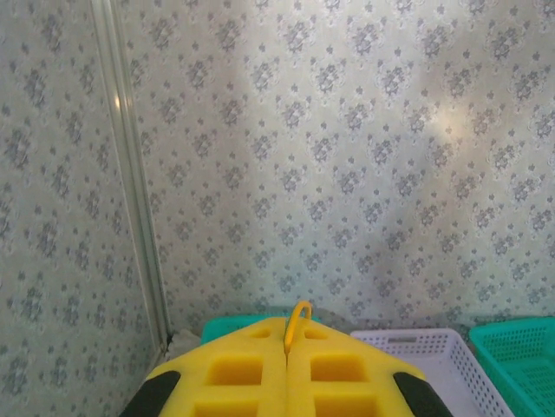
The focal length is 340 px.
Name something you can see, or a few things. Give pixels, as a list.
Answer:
- single yellow cable [296,318]

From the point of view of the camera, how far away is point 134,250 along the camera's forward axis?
0.73m

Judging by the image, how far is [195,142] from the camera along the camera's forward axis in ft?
2.17

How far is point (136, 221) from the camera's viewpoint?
2.340 feet

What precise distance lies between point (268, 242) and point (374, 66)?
0.41m

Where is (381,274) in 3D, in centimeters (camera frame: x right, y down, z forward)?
(22.8, 14.8, 77.5)

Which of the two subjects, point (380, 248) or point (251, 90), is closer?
point (251, 90)

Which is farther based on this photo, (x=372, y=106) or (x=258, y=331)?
(x=372, y=106)

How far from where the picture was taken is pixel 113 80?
0.59m

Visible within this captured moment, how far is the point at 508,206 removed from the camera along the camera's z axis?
0.69 m

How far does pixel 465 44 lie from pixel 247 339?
0.66m

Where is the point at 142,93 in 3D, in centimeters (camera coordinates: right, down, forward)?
(-25.7, -21.3, 62.4)

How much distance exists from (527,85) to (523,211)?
0.826 feet

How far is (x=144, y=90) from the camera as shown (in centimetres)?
62.3

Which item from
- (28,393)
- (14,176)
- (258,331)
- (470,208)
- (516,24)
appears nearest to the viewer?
(258,331)

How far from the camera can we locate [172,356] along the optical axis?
2.677ft

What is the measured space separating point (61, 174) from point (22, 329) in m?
0.21

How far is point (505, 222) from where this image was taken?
2.309 feet
